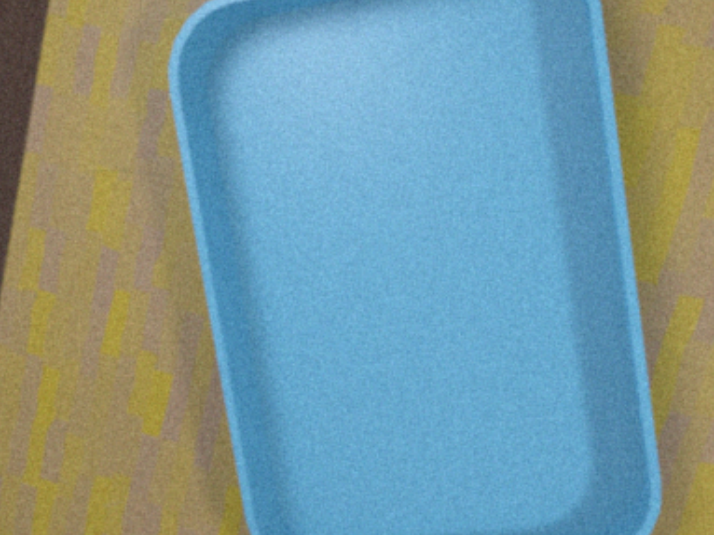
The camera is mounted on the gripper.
1. From where this photo was taken, how far away is the tray at (422, 265)?
13.9 inches
2. Measure how far the tray at (422, 265) and the surface at (411, 457) are from each other.
3.2 inches
3. How far from the surface at (170, 448) is the surface at (64, 388)?
2.2 inches
4. Along the optical axis, what's the offset from the surface at (621, 345) to the surface at (82, 220)?
2.2 inches
5. Any idea how far the surface at (82, 220) is from the surface at (563, 515)?
9.5 inches
6. checking depth order, the surface at (64, 388) or the surface at (606, 491) nearer the camera?
the surface at (606, 491)
7. What's the z-distance of the surface at (170, 448) from the camera?
15.4 inches
8. In this image, is the surface at (563, 515) over 20 inches away from the camera? Yes or no?
no
